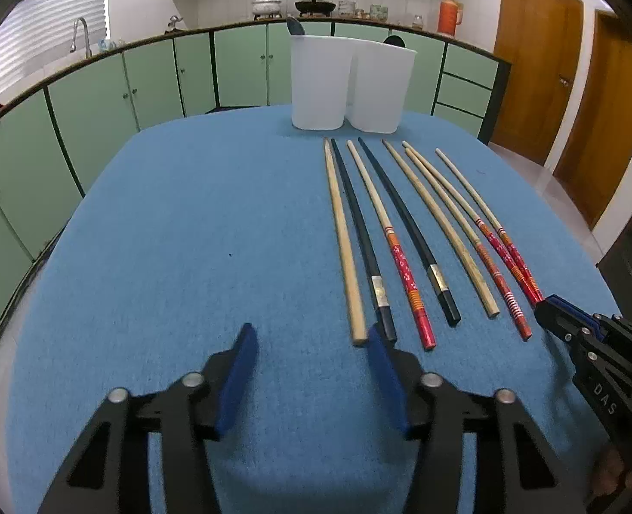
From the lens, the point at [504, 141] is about 183.8 centimeters away.
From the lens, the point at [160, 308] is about 13.1 centimeters away.
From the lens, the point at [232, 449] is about 8.7 centimeters away.
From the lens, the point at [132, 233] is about 17.2 centimeters away.
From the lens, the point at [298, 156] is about 25.1 centimeters away.
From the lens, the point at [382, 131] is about 31.0 centimeters away.
